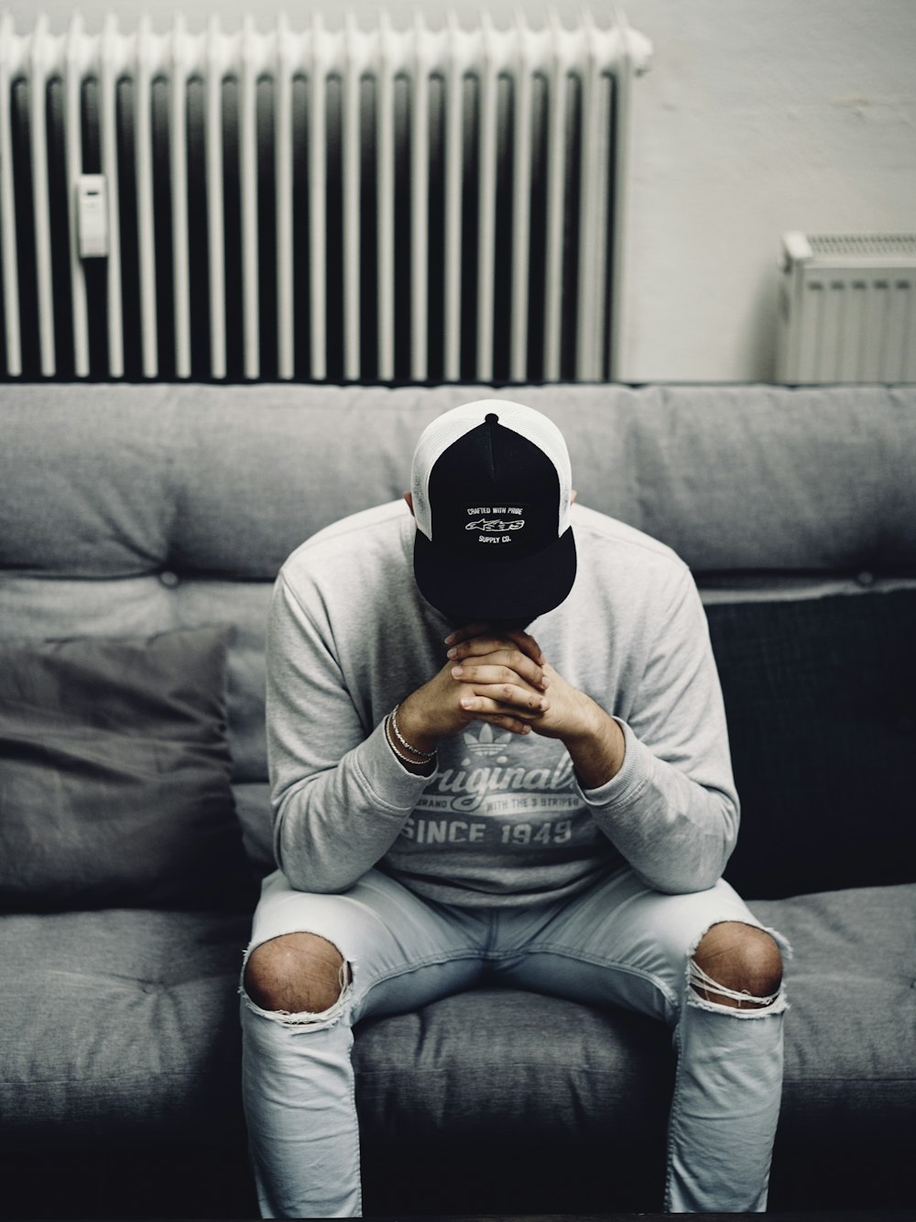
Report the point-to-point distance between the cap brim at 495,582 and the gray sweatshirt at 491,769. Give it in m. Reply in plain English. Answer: The straight-line distance between the cap brim at 495,582 and the gray sweatshirt at 491,769 is 0.29 meters.
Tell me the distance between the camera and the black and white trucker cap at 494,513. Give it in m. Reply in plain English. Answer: The camera sees the black and white trucker cap at 494,513 at a depth of 2.10 meters.
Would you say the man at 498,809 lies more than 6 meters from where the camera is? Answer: No.
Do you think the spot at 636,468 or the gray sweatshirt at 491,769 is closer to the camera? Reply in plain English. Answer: Of the spot at 636,468 and the gray sweatshirt at 491,769, nearest the camera position is the gray sweatshirt at 491,769.
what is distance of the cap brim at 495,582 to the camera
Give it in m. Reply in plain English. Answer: Seen from the camera, the cap brim at 495,582 lies at a depth of 2.11 meters.
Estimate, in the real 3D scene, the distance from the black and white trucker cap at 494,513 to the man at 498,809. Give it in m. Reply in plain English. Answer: Going straight from the black and white trucker cap at 494,513 to the man at 498,809 covers 0.40 meters.
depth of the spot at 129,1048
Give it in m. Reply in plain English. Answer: From where the picture was taken, the spot at 129,1048 is about 2.21 meters away.
